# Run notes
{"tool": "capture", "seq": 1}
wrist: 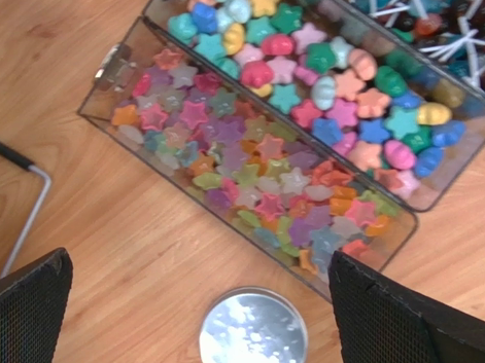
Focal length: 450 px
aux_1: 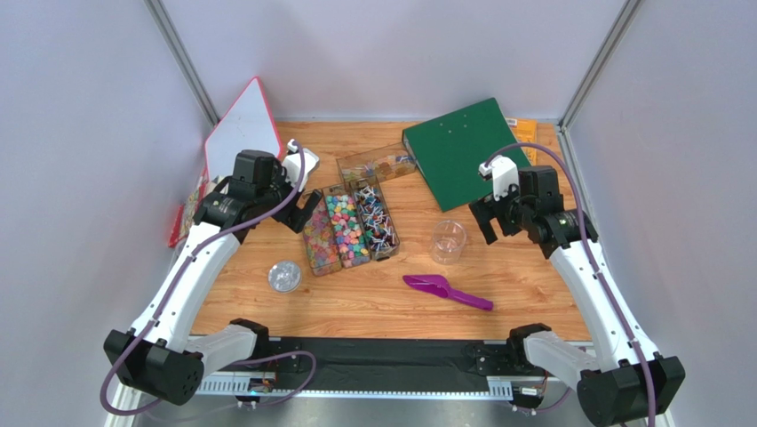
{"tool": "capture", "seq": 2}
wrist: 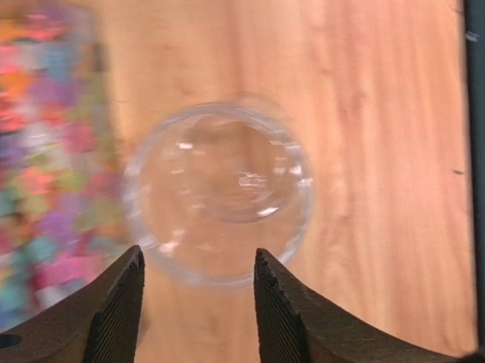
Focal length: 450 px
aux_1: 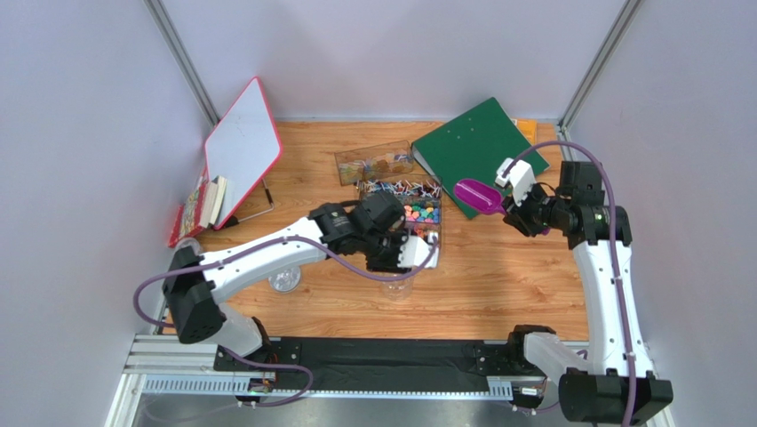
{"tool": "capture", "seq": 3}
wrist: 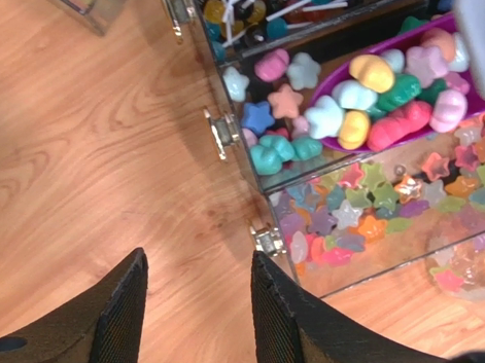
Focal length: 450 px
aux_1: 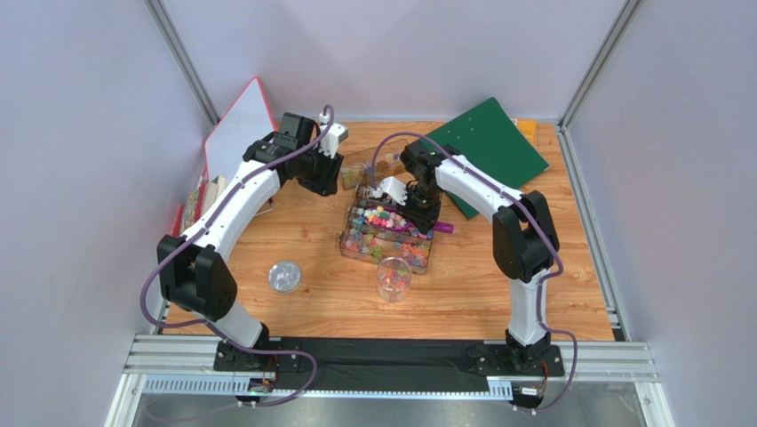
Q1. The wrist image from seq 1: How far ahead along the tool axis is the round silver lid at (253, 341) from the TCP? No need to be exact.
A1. 6 cm forward.

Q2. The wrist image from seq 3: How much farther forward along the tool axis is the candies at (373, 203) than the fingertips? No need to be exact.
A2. Approx. 13 cm.

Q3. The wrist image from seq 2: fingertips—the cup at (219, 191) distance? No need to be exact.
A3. I'd put it at 15 cm.

